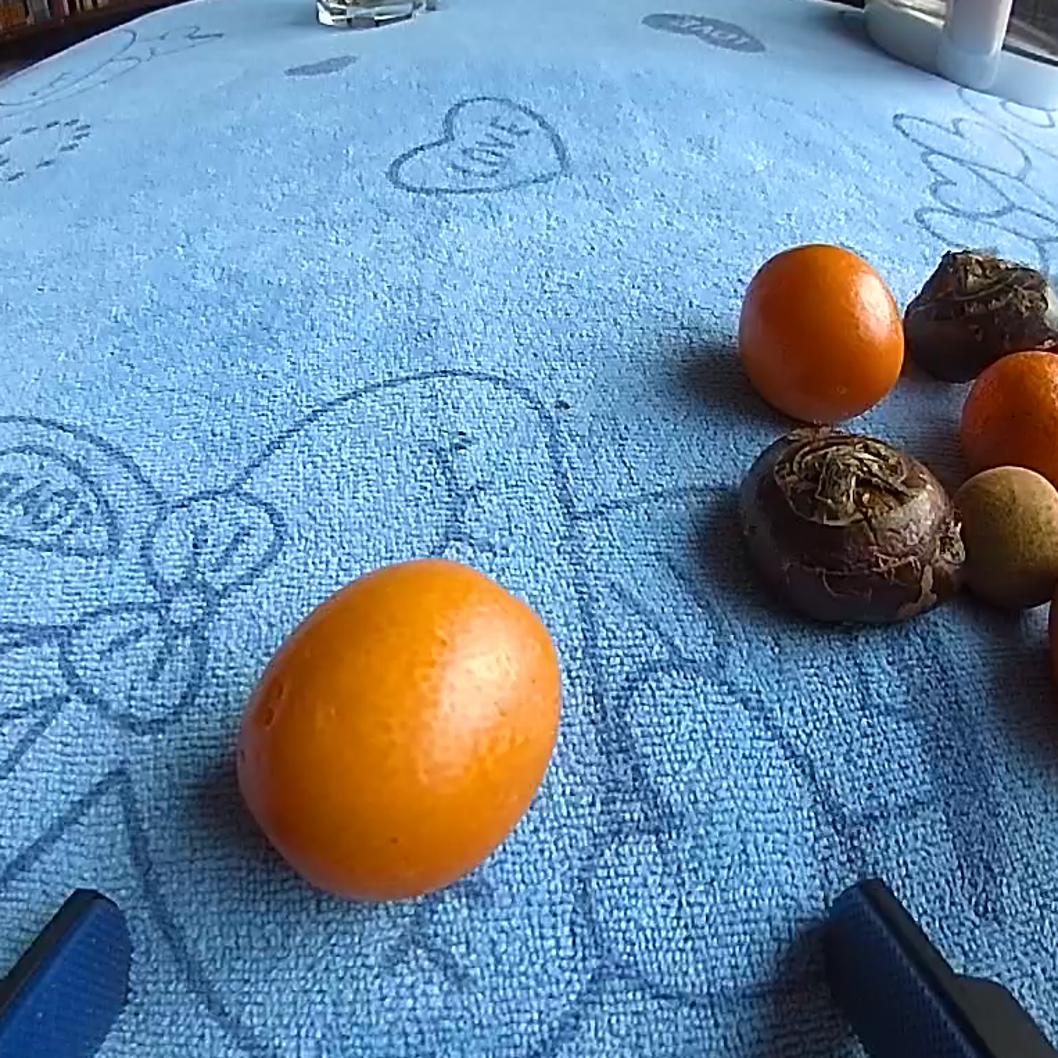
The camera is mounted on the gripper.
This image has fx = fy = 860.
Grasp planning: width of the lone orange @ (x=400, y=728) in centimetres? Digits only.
3.5
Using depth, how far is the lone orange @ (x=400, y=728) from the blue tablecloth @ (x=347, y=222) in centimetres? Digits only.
18.7
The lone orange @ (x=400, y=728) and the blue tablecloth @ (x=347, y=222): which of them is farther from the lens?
blue tablecloth
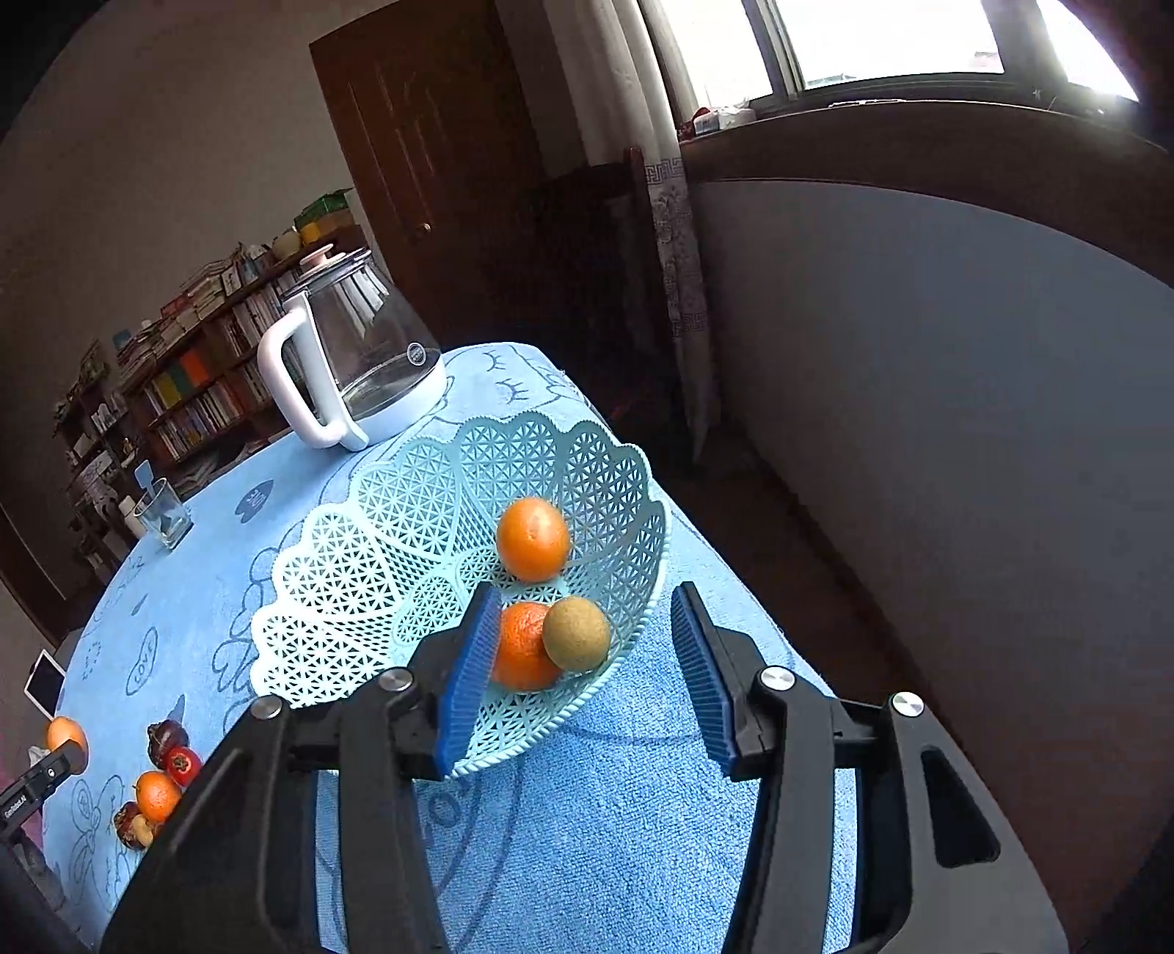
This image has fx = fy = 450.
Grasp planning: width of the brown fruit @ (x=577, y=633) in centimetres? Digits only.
2.5
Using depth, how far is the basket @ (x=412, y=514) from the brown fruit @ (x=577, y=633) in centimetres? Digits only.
16.8
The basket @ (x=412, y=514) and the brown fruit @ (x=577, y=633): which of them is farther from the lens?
basket
